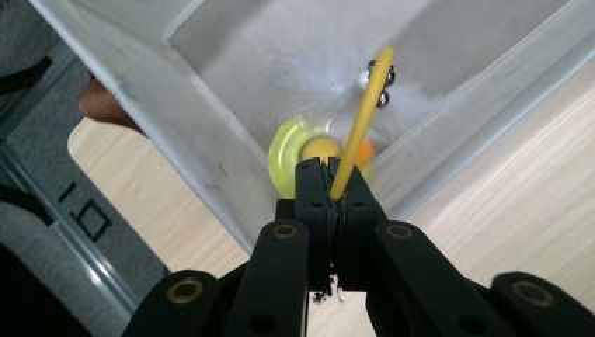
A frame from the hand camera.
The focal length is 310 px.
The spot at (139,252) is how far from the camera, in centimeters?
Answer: ~106.4 cm
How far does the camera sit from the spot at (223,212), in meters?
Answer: ~0.158 m
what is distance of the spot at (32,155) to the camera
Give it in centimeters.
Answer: ~110.0 cm
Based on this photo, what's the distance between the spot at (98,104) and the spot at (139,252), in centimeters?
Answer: ~104.2 cm
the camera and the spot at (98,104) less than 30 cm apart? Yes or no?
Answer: yes
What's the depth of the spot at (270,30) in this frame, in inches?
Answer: ~13.3 in
